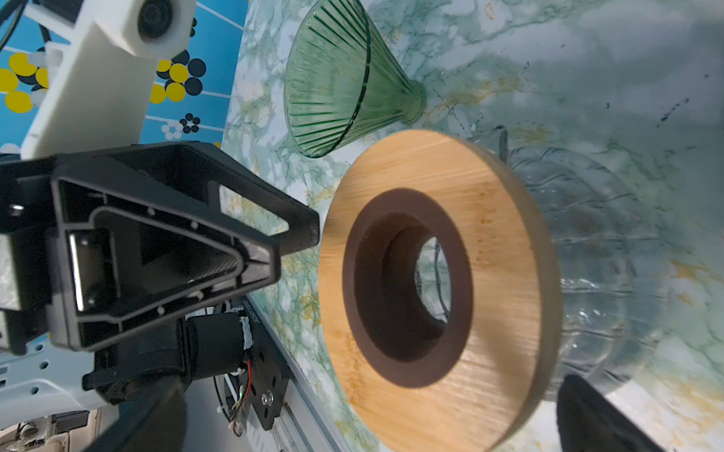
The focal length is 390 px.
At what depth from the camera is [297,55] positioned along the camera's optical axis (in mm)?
257

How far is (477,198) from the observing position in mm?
108

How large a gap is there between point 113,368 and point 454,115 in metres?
0.358

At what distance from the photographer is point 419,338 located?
13.5 centimetres

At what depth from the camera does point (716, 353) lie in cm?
15.0

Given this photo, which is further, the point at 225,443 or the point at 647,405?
the point at 225,443

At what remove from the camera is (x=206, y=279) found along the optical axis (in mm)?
150

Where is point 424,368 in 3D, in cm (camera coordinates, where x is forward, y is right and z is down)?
(12.2, 2.0, 4.0)

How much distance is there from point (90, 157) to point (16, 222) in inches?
1.18

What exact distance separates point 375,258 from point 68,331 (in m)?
0.116

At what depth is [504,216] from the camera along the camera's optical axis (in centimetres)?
10.2

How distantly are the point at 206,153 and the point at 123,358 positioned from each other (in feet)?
0.892

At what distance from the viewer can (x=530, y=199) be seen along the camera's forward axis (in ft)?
0.342

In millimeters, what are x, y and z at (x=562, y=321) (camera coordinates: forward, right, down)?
(101, 52, 23)

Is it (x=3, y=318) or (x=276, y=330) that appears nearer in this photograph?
(x=3, y=318)

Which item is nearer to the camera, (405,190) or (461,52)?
(405,190)

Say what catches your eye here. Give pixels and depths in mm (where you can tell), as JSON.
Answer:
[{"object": "dark brown collar", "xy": [359, 260], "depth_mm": 151}, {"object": "green fluted dripper", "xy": [336, 83]}, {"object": "pale wooden ring", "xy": [497, 260]}]

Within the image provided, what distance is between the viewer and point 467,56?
0.238m
